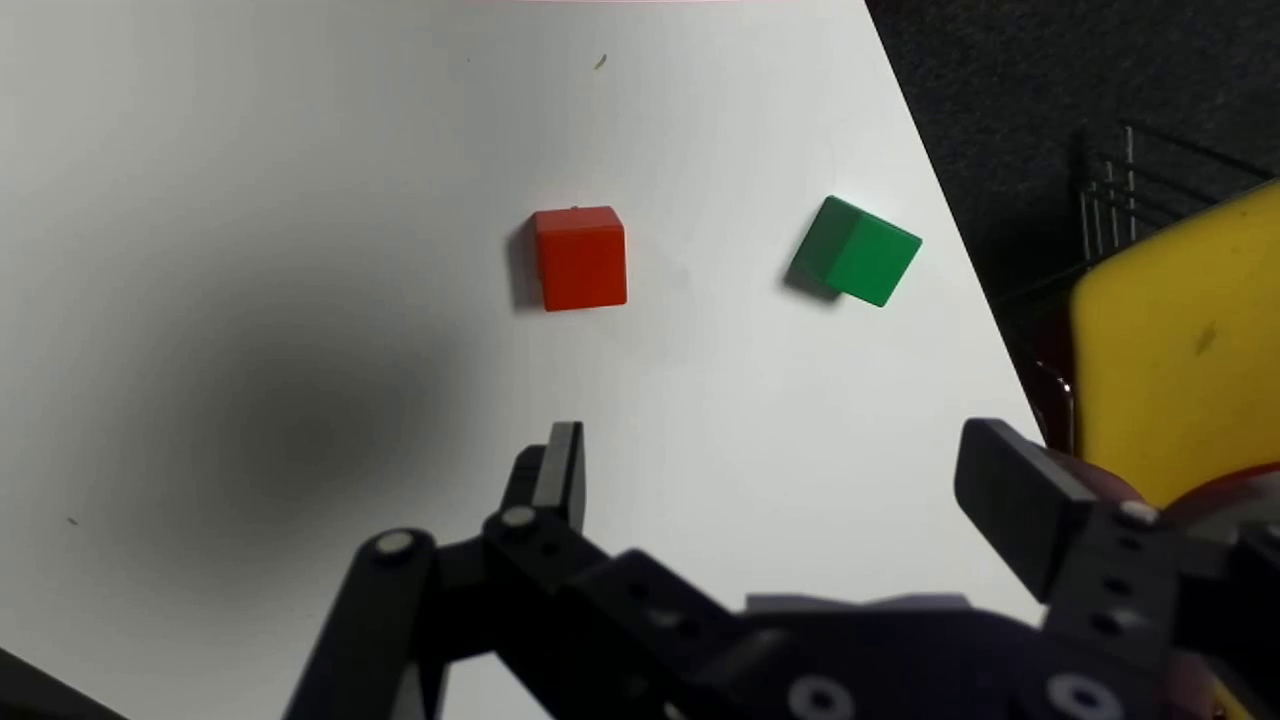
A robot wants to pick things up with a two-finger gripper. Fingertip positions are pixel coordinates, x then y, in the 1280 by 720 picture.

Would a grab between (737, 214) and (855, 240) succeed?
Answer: No

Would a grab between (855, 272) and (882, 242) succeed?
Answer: No

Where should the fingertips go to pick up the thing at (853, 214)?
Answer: [[806, 292], [901, 204]]

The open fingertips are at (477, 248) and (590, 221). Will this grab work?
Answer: No

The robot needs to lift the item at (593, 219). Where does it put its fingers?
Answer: [[521, 260], [634, 249]]

